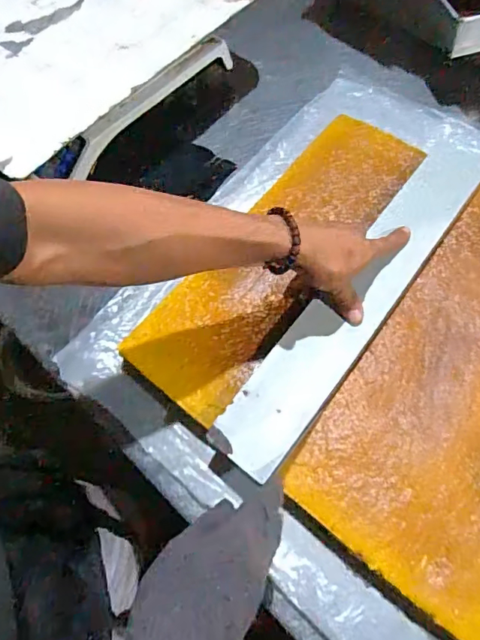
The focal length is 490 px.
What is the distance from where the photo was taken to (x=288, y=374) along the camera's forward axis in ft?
1.598

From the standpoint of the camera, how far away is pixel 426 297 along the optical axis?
0.513 m

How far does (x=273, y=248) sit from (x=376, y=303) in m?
0.153

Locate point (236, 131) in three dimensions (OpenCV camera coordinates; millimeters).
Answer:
(-5, -269, 670)

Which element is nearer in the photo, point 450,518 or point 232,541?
point 450,518

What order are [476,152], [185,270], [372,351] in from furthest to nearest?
1. [476,152]
2. [372,351]
3. [185,270]

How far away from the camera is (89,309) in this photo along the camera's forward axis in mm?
609

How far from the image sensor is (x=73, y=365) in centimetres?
56.2

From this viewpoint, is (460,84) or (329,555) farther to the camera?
(460,84)

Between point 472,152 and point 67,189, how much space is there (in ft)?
1.644

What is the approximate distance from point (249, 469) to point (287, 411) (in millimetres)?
60

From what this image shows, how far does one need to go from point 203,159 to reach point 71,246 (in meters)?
0.357

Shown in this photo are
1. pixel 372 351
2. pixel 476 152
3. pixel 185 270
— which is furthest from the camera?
pixel 476 152

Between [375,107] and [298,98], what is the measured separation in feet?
0.371

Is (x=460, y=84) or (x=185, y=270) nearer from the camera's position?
(x=185, y=270)

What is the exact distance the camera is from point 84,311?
60.7 cm

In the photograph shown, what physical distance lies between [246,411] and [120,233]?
212mm

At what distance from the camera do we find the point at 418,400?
1.563 ft

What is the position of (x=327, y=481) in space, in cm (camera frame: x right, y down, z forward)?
(8.0, 14.3, 46.1)

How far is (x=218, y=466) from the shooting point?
51.5cm

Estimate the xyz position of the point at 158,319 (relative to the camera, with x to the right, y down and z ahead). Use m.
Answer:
(-0.087, -0.003, 0.548)

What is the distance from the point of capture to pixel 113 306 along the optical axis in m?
0.585

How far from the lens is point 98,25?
25.11 inches
